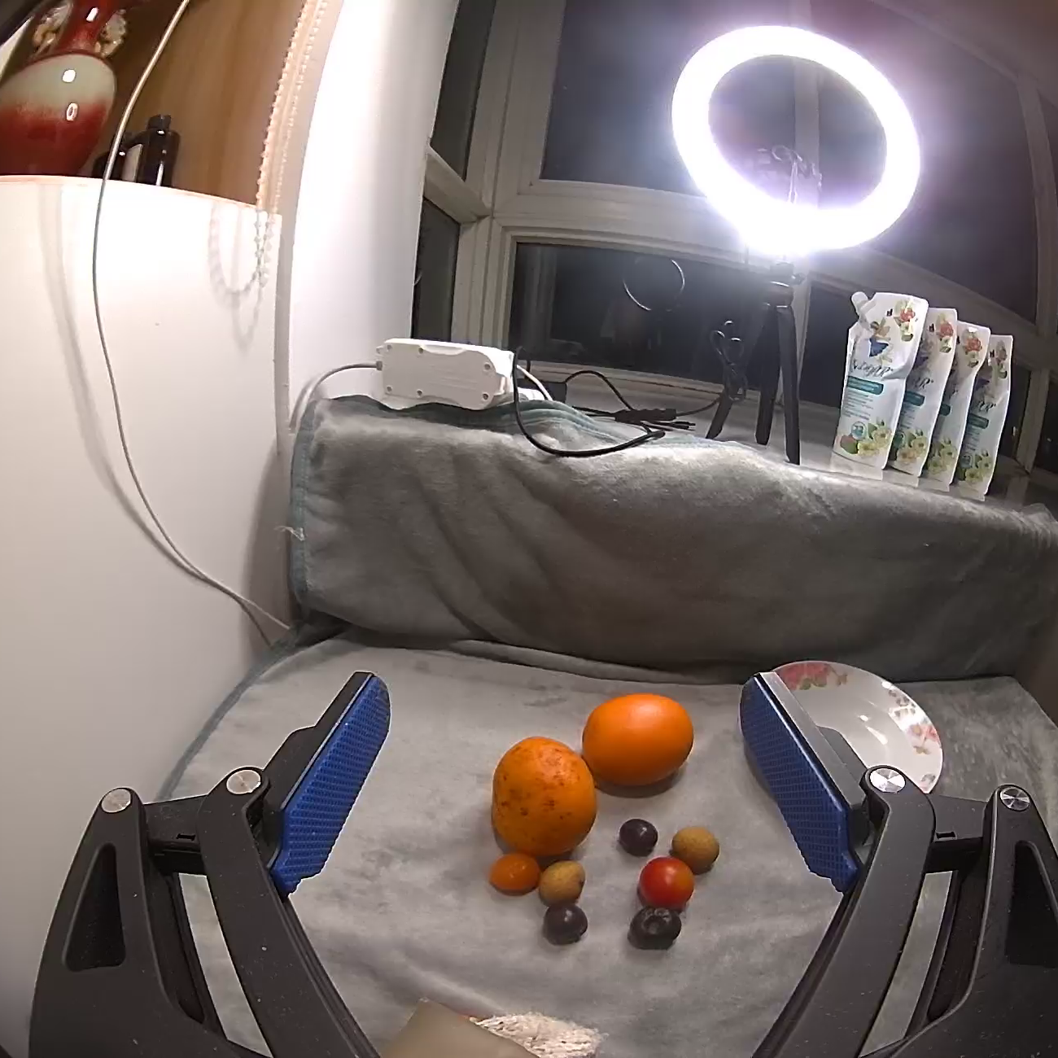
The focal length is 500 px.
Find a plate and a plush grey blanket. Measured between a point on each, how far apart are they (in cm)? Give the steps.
Plate: at (884, 725), depth ≈ 35.1 cm
Plush grey blanket: at (676, 553), depth ≈ 37.9 cm
Difference in the image plane ≈ 24.6 cm
Depth difference = 37.9 − 35.1 = 2.8 cm
Total distance = √(difference in the image plane² + depth difference²) = √(24.6² + 2.8²) = 24.8 cm
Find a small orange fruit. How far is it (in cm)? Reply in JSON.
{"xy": [636, 736], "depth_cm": 29.7}
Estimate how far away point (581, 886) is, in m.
0.23
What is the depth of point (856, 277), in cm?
91.8
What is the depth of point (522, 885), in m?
0.23
